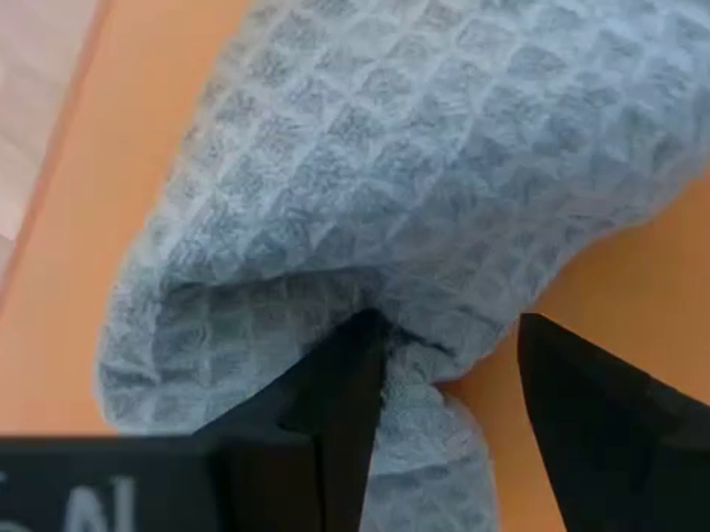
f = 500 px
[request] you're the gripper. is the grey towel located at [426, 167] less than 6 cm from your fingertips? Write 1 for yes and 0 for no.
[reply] 1
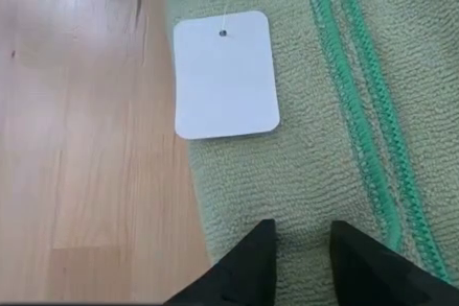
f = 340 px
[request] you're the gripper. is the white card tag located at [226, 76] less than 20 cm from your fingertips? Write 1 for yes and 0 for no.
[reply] 1
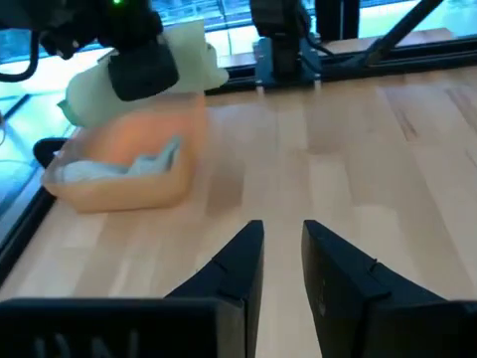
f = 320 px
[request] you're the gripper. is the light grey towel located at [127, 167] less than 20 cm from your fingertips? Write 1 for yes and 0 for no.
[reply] 0
